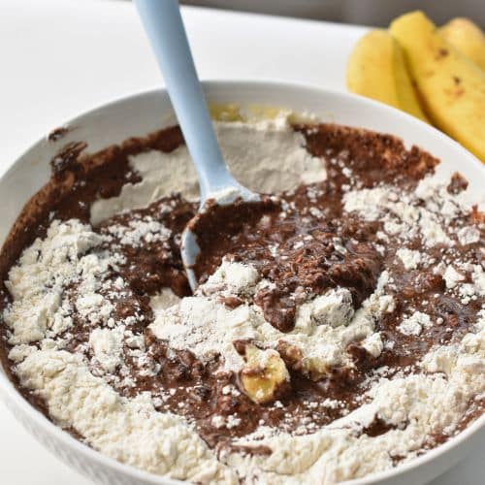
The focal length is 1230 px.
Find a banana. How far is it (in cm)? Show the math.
Location: (382, 73)
Edges: (359, 41), (426, 121)
Size in the image = √((426 − 359)² + (121 − 41)²) = 104 px
Physical size ≈ 7.0 cm
Depth = focal length × physical size ÷ size in the image = 1230 × 7.0 ÷ 104 = 82.8 cm
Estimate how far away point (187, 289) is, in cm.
72.7
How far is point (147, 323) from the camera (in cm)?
68.5
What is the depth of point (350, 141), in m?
0.79
